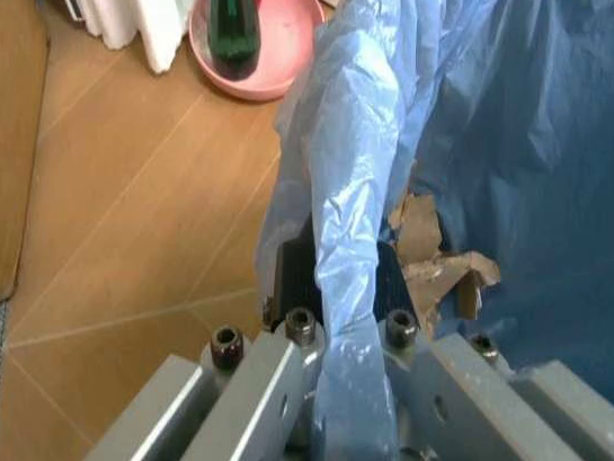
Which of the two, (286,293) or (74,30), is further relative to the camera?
(74,30)

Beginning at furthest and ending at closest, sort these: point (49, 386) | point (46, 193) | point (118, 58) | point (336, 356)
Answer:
point (118, 58) > point (46, 193) > point (49, 386) > point (336, 356)

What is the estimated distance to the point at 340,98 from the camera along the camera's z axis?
114 millimetres

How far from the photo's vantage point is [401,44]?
5.58 inches

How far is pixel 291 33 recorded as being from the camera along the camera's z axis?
2.011 ft

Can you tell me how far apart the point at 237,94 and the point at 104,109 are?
0.650 ft

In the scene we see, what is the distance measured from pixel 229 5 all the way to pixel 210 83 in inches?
4.20

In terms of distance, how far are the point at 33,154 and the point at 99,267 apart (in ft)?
0.531

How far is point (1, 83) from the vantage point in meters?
0.434

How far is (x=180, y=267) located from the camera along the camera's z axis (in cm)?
46.5

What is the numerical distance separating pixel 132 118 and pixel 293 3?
0.302 meters

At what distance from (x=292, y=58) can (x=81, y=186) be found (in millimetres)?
344

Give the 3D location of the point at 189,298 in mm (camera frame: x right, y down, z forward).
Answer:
(-146, 63, 453)

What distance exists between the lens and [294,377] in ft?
0.282

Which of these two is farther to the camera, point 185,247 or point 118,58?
point 118,58

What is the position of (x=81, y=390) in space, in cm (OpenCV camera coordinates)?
(-25.4, 13.5, 40.5)

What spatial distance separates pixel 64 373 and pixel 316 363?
1.418ft

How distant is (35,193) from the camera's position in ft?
1.579

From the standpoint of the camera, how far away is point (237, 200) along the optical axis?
0.506 metres

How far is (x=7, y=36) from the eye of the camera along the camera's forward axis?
451mm

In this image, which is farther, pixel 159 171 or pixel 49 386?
pixel 159 171

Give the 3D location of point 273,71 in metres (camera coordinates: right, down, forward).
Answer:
(-0.054, -0.190, 0.583)

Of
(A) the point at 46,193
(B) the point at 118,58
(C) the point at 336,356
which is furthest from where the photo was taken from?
(B) the point at 118,58
